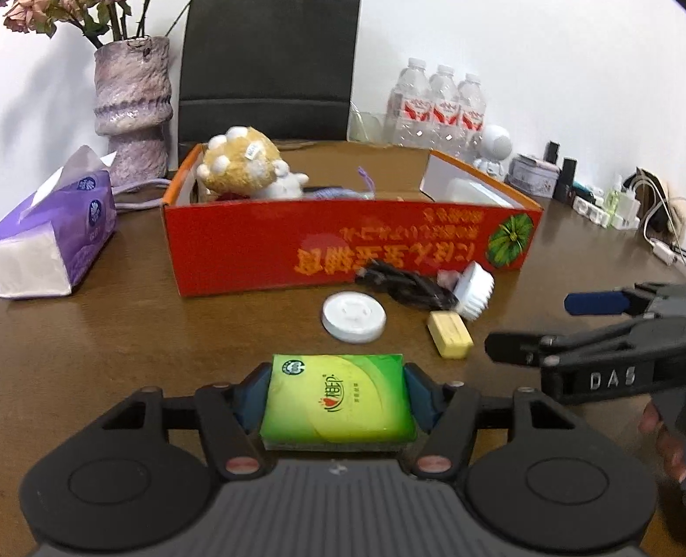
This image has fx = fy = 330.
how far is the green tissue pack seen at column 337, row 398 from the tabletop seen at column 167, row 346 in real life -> I get 11.7 cm.
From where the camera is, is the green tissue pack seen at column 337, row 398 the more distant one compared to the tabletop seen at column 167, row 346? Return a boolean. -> false
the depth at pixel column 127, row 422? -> Close to 7.3 cm.
